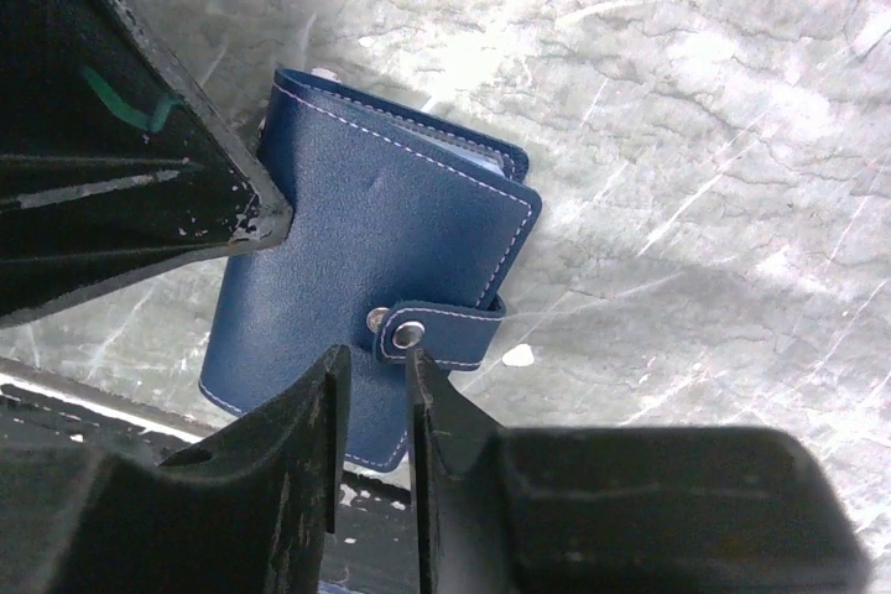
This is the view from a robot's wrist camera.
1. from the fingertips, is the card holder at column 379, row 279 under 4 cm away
yes
